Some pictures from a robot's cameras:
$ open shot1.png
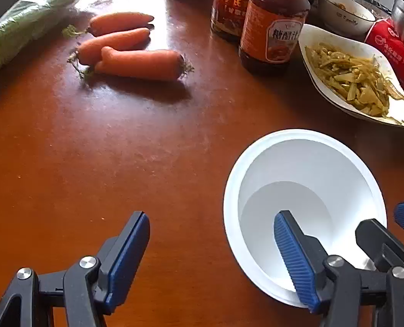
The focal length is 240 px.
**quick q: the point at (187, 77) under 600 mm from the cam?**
Yep.

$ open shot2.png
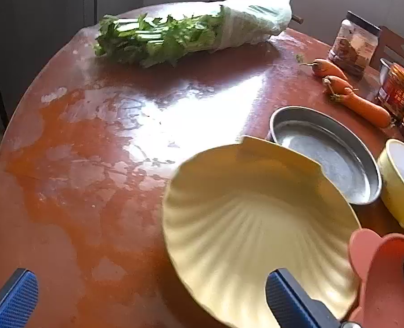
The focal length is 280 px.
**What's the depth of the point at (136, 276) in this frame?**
The point at (136, 276) sits about 156 mm away.

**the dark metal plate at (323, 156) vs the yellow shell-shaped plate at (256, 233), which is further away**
The dark metal plate is further.

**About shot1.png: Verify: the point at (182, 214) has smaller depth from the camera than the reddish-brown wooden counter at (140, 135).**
Yep.

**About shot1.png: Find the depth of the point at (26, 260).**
It's 141 mm away.

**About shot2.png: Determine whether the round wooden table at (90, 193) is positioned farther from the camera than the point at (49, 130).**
Nope.

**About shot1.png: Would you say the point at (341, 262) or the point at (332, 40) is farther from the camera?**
The point at (332, 40), I'd say.

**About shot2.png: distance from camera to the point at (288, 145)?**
287 mm, roughly.

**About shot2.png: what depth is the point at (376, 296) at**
174 mm from the camera.

